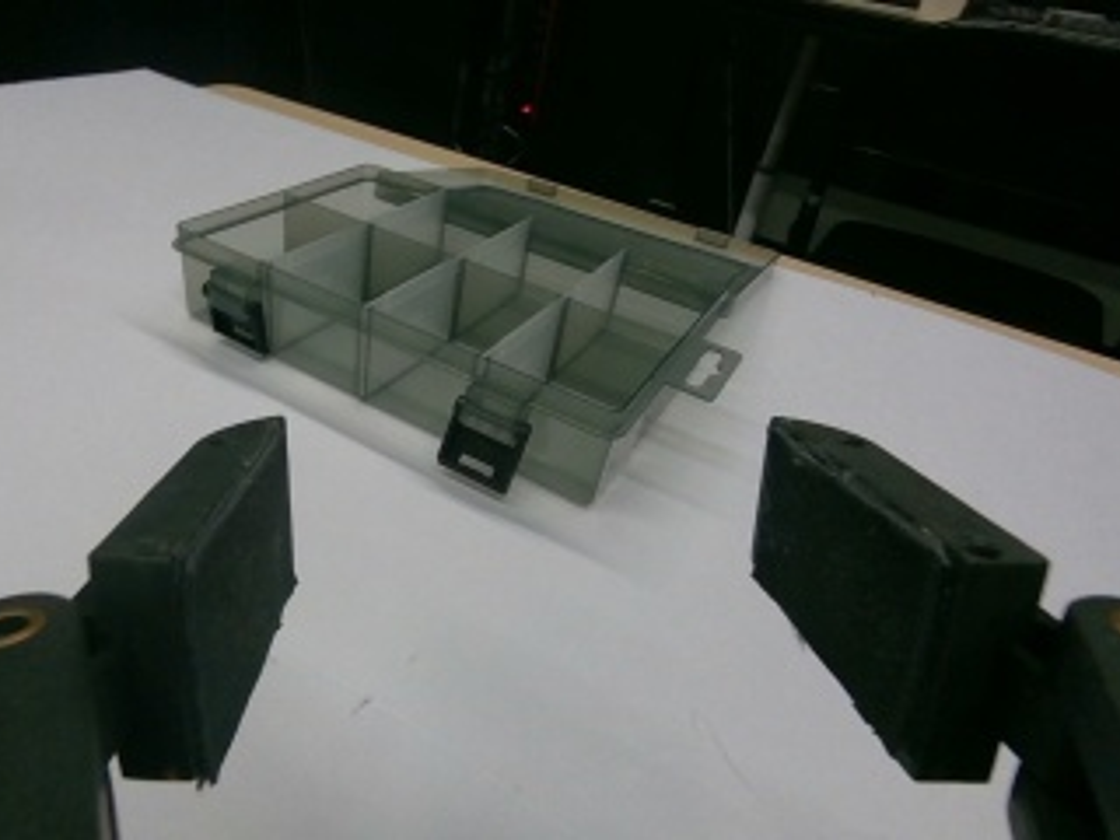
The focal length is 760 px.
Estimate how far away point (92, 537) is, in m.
0.221
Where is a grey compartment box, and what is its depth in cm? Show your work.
Location: (463, 292)
Edges: (180, 238), (714, 395)
Size in pixels = sqrt((714 - 180)**2 + (395 - 238)**2) = 557 px
Real size ~ 21.1 cm
Distance from the camera = focal length * real size / size in pixels = 760 * 21.1 / 557 = 28.8 cm
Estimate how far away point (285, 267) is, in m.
0.295
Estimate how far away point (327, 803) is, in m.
0.167
